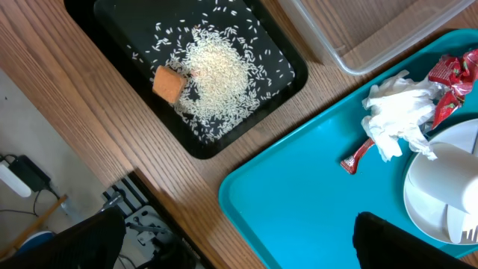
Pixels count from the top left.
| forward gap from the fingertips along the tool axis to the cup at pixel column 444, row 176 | 7in |
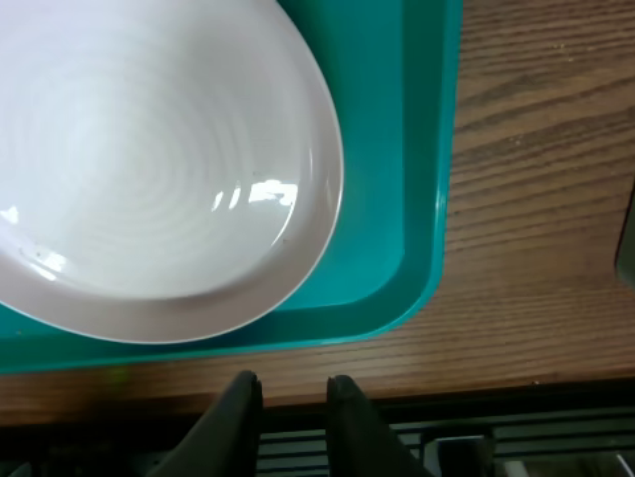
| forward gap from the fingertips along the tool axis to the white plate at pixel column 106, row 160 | 4in |
